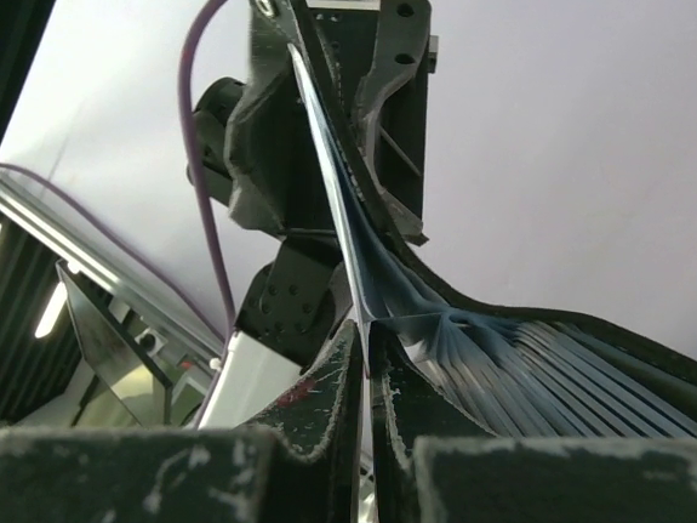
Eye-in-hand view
Question: Which sits closer to the camera, pixel (600, 3) or pixel (268, 267), in this frame? Return JSON.
Answer: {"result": "pixel (268, 267)"}

Question: Please give distance of pixel (600, 3) from pixel (268, 267). Report lengths in cm. Return JSON.
Answer: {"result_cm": 46.1}

Question: Pick the farther one: pixel (23, 251) or pixel (678, 393). Return JSON.
Answer: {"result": "pixel (23, 251)"}

